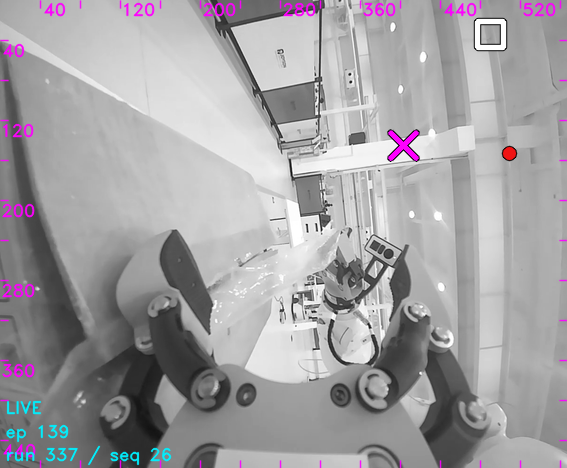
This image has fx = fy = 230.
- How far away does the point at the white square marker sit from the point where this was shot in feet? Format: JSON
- {"answer_ft": 11.6}
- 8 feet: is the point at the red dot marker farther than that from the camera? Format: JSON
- {"answer": true}
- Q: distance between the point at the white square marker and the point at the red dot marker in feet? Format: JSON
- {"answer_ft": 7.4}
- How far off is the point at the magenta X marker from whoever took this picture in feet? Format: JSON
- {"answer_ft": 16.0}
